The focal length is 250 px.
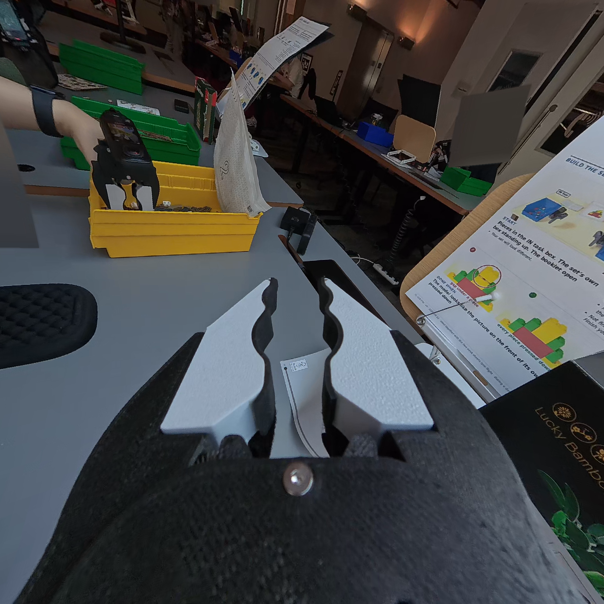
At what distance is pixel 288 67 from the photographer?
3654 millimetres

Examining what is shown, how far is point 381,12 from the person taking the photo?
4.797 m

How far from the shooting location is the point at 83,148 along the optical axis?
0.403m

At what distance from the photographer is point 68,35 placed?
1325mm

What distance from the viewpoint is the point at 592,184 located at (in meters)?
0.268

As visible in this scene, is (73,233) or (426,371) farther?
(73,233)

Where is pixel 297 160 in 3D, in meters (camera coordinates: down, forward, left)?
(-1.749, 3.128, 0.052)

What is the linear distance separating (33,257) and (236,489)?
568mm

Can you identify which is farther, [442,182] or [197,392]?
[442,182]

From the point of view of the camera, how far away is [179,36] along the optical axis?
13.865 feet

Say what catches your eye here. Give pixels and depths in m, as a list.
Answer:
- yellow bin [170,233]: 0.467 m
- white numbered bag [237,163]: 0.502 m
- black padded mat [39,321]: 0.326 m
- board [522,277]: 0.300 m
- black set box [562,457]: 0.177 m
- paper sheet [304,402]: 0.368 m

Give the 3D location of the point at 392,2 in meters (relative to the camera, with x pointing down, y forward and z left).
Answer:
(-5.517, 4.661, -1.658)

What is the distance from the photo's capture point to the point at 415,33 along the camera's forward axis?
15.284ft

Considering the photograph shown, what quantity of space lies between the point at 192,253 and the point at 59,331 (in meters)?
0.257

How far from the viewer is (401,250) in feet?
8.135

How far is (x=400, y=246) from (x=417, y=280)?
89.81 inches

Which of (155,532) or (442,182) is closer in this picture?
(155,532)

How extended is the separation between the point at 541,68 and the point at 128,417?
520.7 cm
